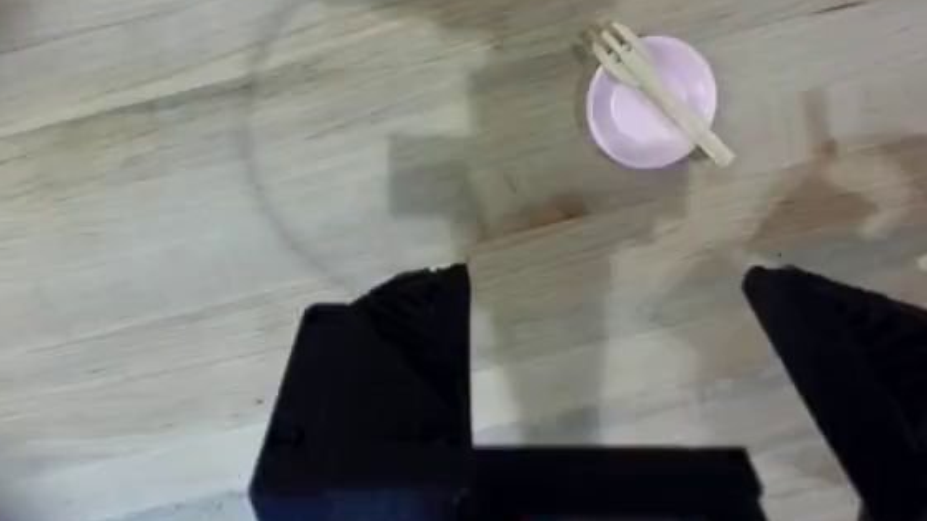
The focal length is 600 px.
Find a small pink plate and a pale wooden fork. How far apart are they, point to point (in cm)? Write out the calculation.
Small pink plate: at (639, 138), depth ≈ 37.9 cm
Pale wooden fork: at (618, 48), depth ≈ 35.3 cm
Difference in the image plane ≈ 5.2 cm
Depth difference = 37.9 − 35.3 = 2.6 cm
Straight-line distance = √(difference in the image plane² + depth difference²) = √(5.2² + 2.6²) = 5.8 cm
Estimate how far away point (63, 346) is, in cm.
40.9
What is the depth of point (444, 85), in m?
0.372
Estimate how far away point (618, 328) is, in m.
0.417
